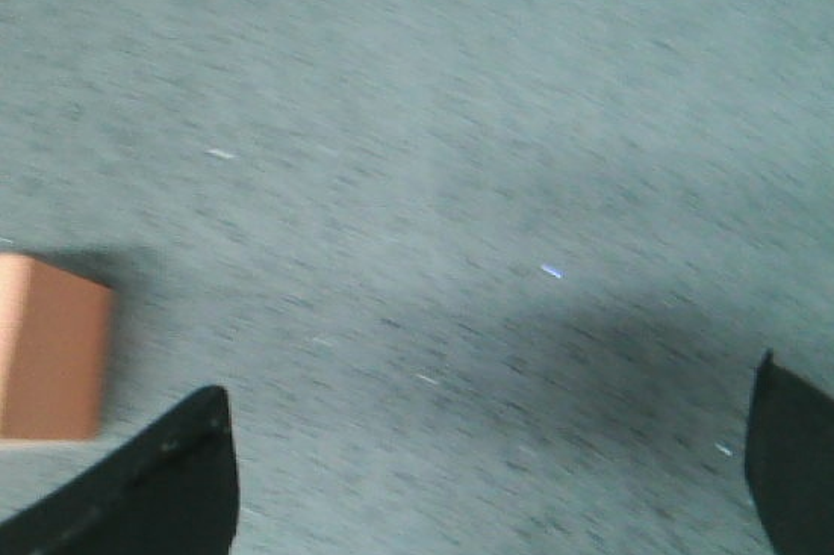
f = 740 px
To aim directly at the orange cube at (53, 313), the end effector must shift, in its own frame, down.
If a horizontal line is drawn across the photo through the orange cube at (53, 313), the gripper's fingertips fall below it.
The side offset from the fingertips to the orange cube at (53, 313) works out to 0.148m to the left.
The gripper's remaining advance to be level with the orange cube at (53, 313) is 0.131m.
